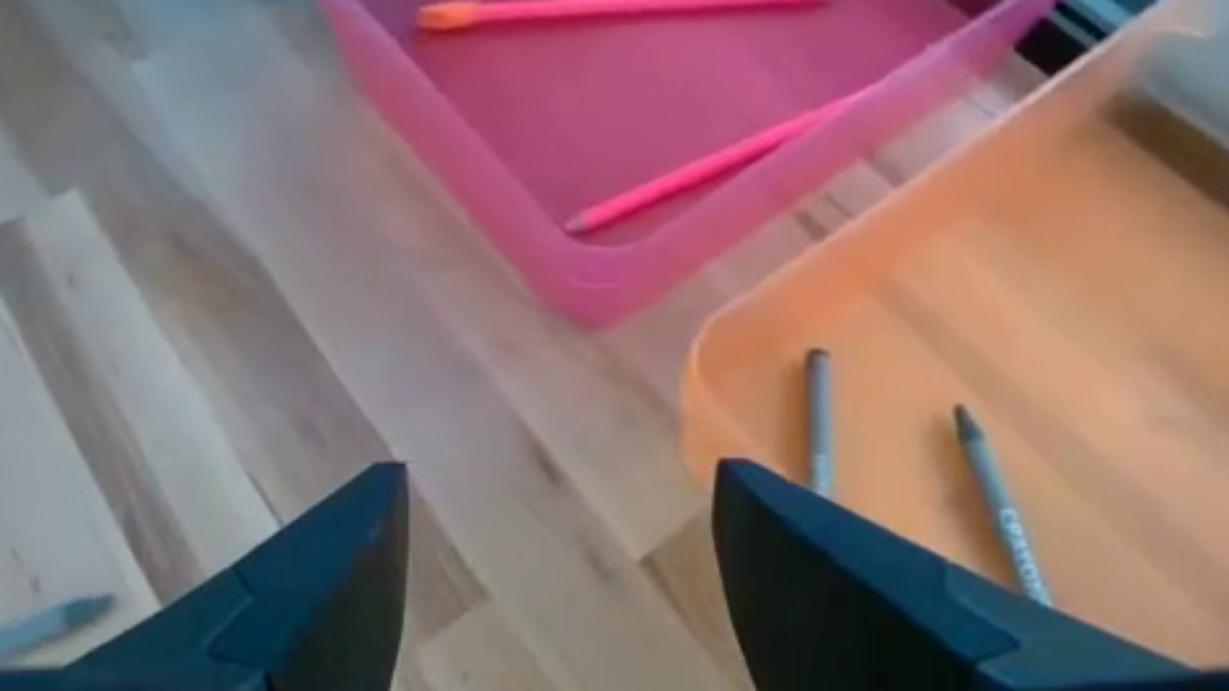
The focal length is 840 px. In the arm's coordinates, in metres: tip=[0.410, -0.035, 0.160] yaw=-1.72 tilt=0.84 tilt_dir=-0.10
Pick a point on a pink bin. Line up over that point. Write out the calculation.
Pink bin: pixel (686, 76)
Where the gripper would land: (555, 664)
Offset right in the image ~ 0.064 m
Offset up in the image ~ 0.241 m
Image right, in the arm's axes = (cos(yaw), sin(yaw)) = (cos(-1.72), sin(-1.72)) = (-0.149, -0.989)
Image up, in the arm's axes = (-sin(yaw), cos(yaw)) = (0.989, -0.149)
Move = offset right * image right + offset up * image up = 0.064 * (-0.149, -0.989) + 0.241 * (0.989, -0.149) = (0.229, -0.099) m
New position = tip + move = (0.410, -0.035) + (0.229, -0.099) = (0.639, -0.134) m
Length of the move = sqrt(0.229**2 + (-0.099)**2) = 0.249 m
Lined up already (within 0.02 m)? 0.249 >= 0.02, so no
